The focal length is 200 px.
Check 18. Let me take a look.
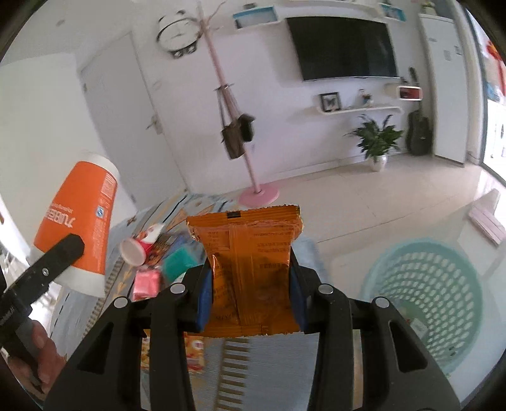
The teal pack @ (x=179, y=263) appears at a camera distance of 260 millimetres.
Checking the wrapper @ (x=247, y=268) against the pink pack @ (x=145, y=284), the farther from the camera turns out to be the pink pack.
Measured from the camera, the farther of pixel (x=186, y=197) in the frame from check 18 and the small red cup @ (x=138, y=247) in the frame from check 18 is pixel (x=186, y=197) in the frame from check 18.
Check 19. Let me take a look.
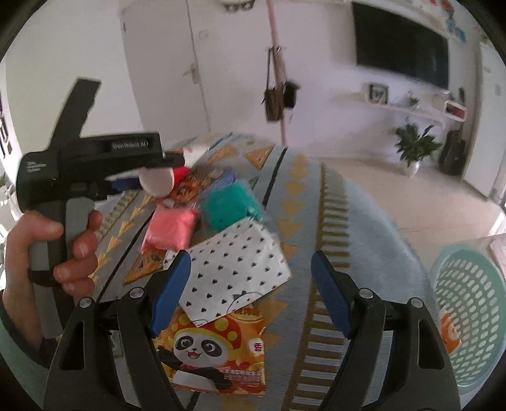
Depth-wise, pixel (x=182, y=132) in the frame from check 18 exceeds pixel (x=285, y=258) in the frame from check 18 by 1511 millimetres.
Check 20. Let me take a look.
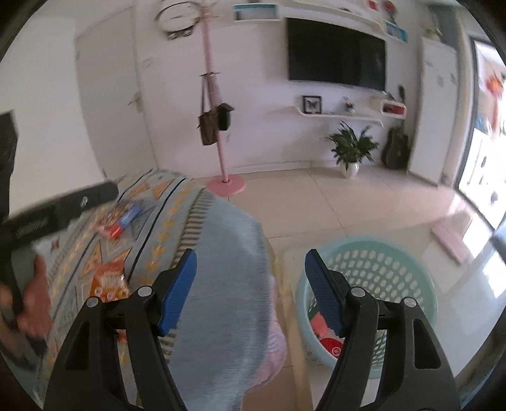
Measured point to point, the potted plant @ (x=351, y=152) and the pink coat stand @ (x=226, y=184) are 1158 millimetres apart.
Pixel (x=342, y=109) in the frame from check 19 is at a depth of 1367 millimetres.
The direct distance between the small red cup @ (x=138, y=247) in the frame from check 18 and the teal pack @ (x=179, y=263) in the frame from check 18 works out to 74 millimetres.
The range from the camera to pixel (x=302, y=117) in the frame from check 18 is 1542 millimetres.
